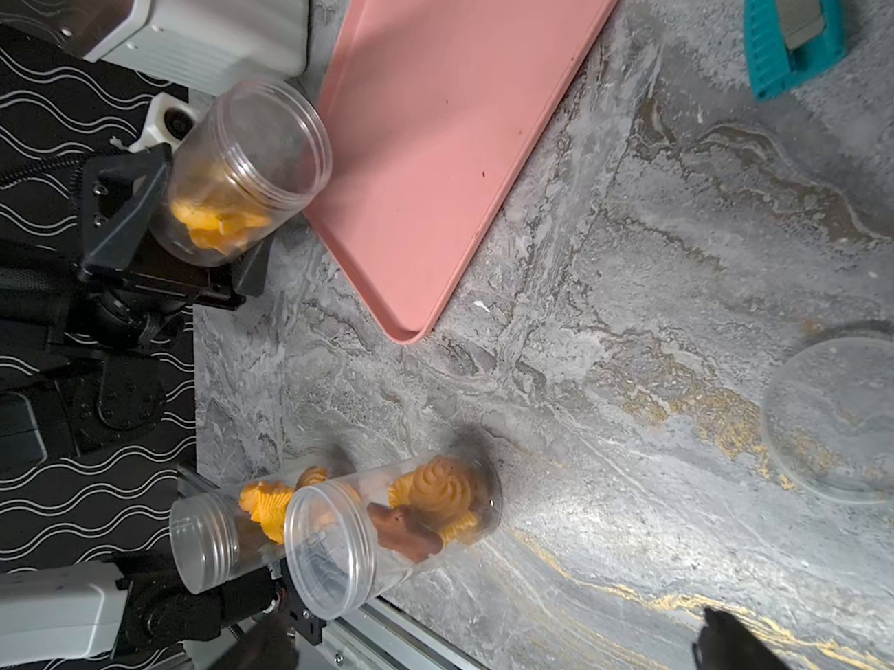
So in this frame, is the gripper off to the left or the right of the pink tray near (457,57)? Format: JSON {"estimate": "right"}
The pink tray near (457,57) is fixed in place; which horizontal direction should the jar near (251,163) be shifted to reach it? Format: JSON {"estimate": "right"}
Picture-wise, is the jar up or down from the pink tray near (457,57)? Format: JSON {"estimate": "down"}
